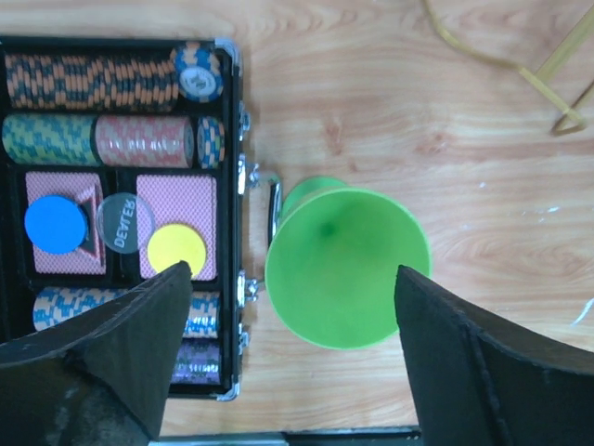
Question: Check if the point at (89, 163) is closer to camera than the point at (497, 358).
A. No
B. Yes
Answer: A. No

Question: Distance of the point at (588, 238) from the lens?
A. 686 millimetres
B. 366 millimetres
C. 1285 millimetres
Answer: B. 366 millimetres

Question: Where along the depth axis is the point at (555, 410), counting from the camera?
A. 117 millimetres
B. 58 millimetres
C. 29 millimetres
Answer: B. 58 millimetres

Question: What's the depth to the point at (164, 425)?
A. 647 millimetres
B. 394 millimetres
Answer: B. 394 millimetres

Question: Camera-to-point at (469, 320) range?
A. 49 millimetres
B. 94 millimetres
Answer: B. 94 millimetres

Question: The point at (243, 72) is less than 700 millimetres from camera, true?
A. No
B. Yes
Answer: B. Yes

